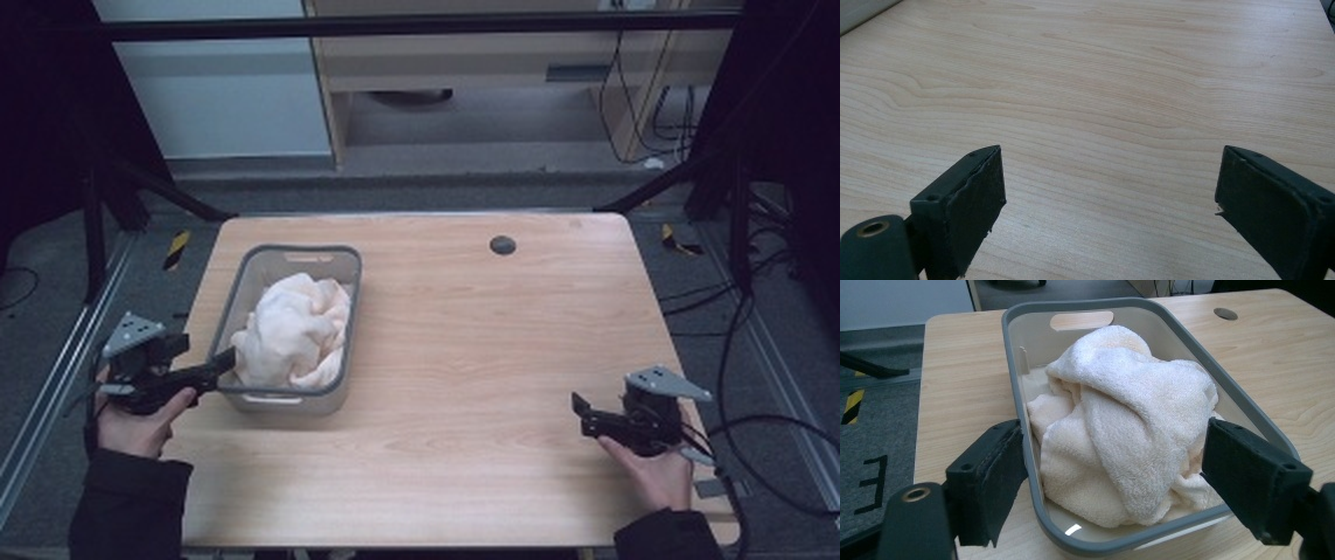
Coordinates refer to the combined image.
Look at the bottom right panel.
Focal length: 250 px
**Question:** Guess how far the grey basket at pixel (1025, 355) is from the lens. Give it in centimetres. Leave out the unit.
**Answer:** 31.5

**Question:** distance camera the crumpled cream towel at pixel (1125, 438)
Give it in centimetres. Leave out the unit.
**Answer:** 16.9

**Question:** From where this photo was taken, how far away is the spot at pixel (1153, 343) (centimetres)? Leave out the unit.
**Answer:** 33.2

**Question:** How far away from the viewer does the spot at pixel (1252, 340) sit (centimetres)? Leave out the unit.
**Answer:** 45.7

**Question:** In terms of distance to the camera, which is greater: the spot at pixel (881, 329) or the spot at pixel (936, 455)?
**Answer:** spot at pixel (881, 329)

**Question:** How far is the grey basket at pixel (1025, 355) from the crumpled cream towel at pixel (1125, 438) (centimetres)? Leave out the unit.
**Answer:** 20.1

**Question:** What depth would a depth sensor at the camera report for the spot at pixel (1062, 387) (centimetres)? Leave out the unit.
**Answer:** 27.7

